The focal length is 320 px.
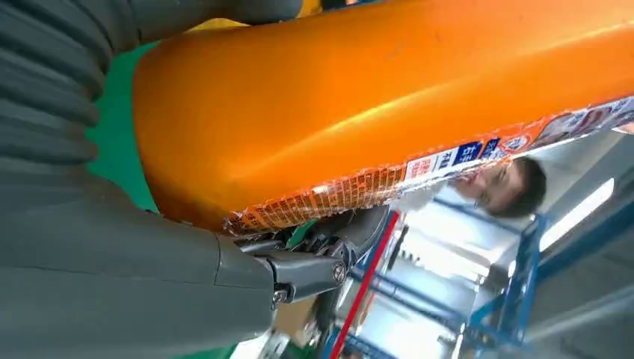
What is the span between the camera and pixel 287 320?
0.83 metres

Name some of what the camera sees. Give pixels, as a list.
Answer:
- bottle [374, 97]

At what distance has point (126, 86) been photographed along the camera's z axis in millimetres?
317

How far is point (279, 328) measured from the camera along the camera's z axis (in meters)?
0.84
